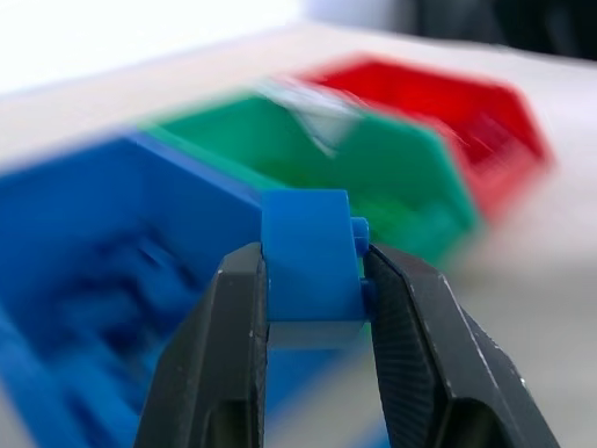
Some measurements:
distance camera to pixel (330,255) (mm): 93
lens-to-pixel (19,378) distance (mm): 126
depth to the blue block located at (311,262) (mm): 92
